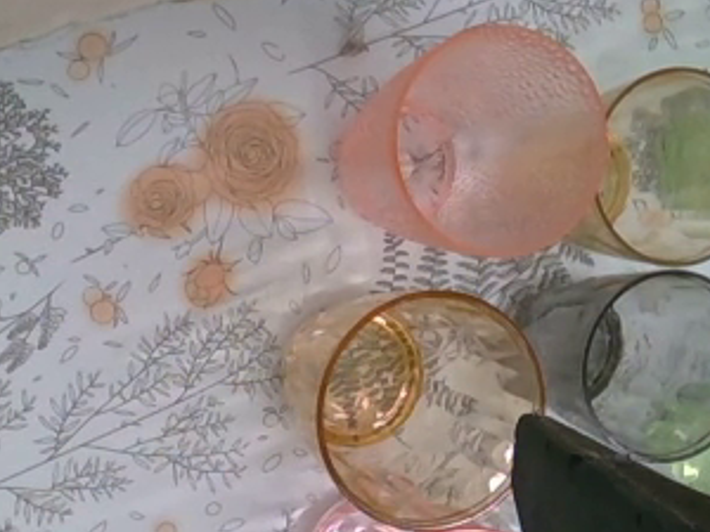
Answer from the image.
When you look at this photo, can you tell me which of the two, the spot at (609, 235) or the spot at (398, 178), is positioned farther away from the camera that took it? the spot at (609, 235)
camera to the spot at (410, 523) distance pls about 32 cm
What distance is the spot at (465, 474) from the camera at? about 35 cm
